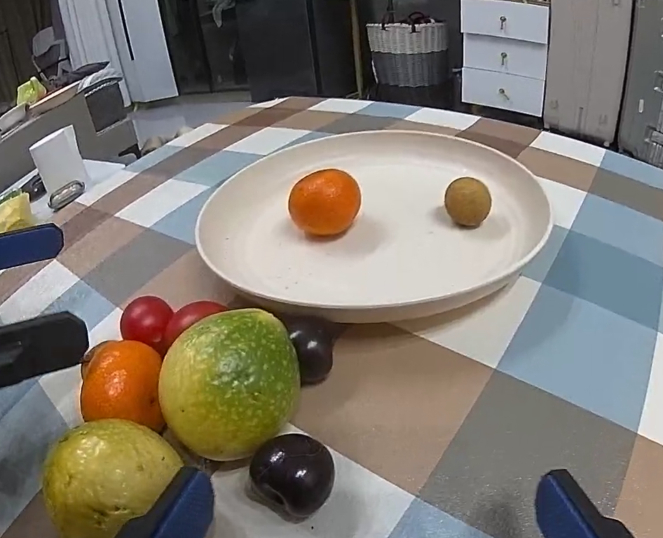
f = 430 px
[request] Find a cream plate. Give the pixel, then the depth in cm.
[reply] 242,248, 25.1 cm
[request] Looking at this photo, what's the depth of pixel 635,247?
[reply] 21.7 cm or so.
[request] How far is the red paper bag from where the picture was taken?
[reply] No red paper bag in view, so I can't say.
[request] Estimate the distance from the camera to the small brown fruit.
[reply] The small brown fruit sits about 22.9 cm away.
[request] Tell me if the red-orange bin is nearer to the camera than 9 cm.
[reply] There isn't a red-orange bin in this view.
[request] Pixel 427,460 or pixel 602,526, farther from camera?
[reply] It's pixel 427,460.
